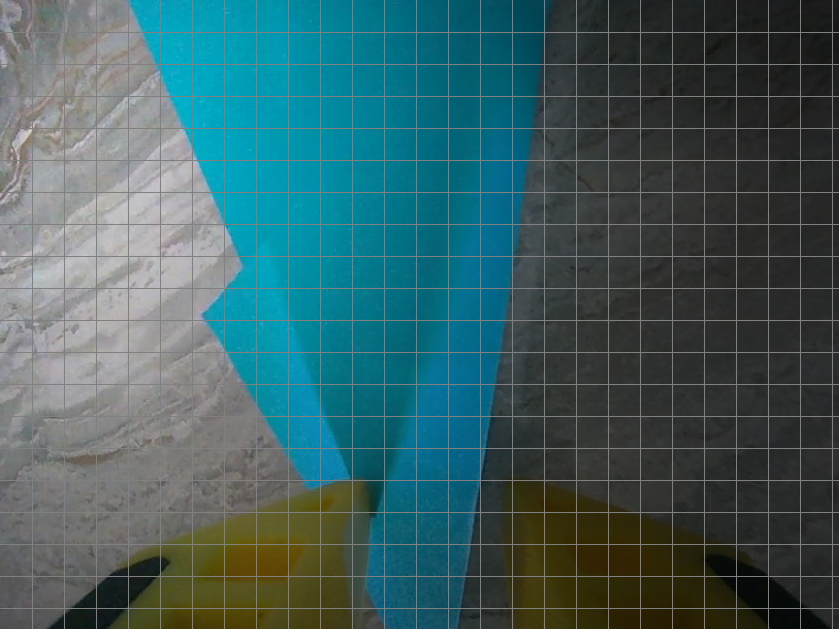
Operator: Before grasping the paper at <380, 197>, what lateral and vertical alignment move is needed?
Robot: left: 1.1cm, then up: 4.8cm
